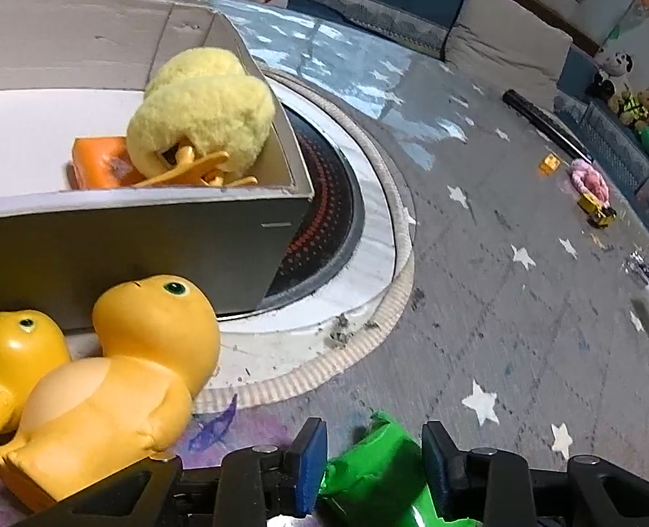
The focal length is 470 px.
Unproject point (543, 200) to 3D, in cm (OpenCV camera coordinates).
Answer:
(21.6, -6.8, 42.9)

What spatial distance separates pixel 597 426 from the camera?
24.4 cm

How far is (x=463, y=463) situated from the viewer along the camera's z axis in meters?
0.104

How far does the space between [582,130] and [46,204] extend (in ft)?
8.081

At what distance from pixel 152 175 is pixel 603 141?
7.672ft

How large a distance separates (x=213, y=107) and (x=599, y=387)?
28.9 centimetres

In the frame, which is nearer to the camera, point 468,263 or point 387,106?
point 468,263

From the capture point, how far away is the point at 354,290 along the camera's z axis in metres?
0.246

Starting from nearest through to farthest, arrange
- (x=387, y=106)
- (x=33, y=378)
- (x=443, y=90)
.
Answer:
1. (x=33, y=378)
2. (x=387, y=106)
3. (x=443, y=90)

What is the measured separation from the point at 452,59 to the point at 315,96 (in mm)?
1675

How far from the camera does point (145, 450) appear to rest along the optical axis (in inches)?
4.36

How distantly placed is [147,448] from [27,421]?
35 mm

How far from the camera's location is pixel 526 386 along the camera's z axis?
244mm

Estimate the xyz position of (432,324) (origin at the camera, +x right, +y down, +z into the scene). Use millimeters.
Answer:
(58, 33, 248)

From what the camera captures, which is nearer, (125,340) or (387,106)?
(125,340)

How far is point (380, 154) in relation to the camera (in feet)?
1.150

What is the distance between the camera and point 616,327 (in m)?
0.330

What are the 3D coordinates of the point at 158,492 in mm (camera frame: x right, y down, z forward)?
(-33, 42, 78)

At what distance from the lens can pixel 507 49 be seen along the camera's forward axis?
69.65 inches

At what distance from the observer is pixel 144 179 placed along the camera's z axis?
194mm

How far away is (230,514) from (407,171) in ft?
1.016

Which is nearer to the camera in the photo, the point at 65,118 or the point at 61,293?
the point at 61,293

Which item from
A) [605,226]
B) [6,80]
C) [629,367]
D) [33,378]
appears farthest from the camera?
[605,226]
